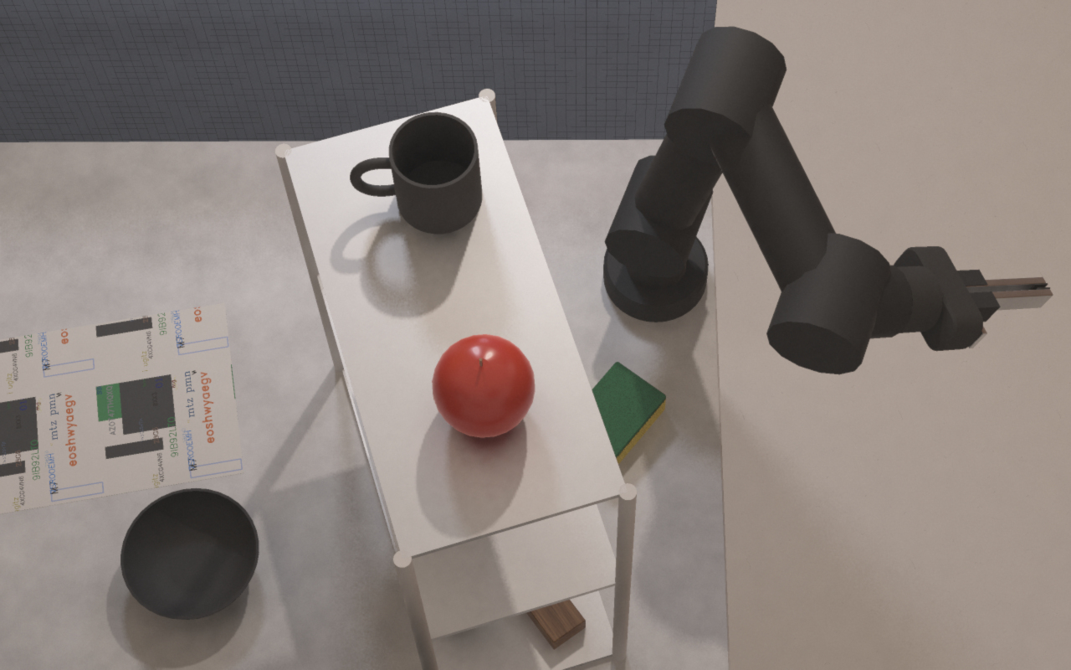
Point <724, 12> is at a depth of 3.42 metres.
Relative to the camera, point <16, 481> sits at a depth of 2.03 metres.
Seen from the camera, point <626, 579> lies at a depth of 1.70 metres.
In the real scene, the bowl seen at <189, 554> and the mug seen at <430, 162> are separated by 0.56 metres, point to point.
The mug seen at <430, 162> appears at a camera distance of 1.68 metres.
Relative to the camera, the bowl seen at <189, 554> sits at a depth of 1.99 metres.
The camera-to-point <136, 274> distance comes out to 2.14 metres.
